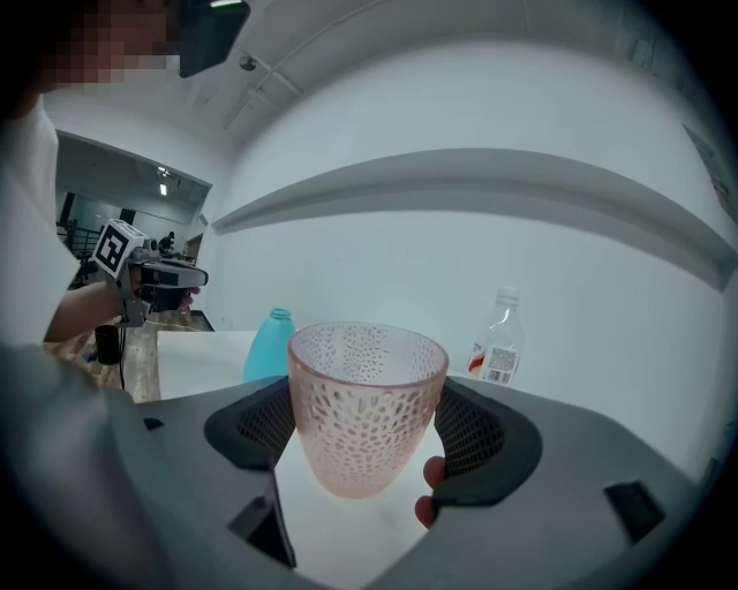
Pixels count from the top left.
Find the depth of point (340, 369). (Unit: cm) Approx. 10.1 centimetres
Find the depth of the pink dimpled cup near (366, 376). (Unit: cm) Approx. 10.3 centimetres
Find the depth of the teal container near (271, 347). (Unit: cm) Approx. 18.3 centimetres
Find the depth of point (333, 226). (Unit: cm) Approx. 91.8 centimetres
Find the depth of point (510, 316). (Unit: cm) Approx. 18.5 centimetres
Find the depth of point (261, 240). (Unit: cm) Approx. 136.9 centimetres
